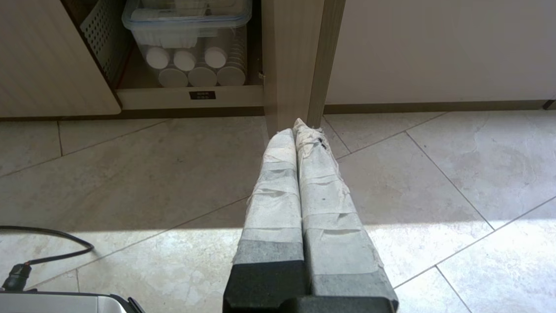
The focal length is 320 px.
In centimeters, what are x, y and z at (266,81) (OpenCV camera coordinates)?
(-3.0, -17.8, 75.5)

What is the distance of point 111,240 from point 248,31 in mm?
656

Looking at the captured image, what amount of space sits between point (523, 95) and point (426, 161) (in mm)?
367

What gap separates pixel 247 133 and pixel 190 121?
0.595ft

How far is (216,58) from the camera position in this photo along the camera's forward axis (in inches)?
32.30

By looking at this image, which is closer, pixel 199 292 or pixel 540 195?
pixel 199 292

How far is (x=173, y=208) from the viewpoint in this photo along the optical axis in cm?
78.6

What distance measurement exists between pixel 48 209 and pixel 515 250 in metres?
1.14

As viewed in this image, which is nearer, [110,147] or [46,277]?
[46,277]

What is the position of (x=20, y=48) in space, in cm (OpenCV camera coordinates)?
(-58.6, -24.6, 68.9)

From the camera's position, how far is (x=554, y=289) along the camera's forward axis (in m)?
0.70

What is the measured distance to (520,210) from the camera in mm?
806

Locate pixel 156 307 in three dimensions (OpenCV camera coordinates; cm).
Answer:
(-25.8, 31.8, 65.6)

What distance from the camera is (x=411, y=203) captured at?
810 mm

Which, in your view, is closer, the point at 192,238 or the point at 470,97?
the point at 192,238

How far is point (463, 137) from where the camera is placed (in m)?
0.94

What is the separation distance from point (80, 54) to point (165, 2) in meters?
0.25

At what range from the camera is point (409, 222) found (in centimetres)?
78.2

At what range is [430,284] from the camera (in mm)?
697

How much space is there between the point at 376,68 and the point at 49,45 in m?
0.78

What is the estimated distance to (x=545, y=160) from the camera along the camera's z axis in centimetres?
89.5
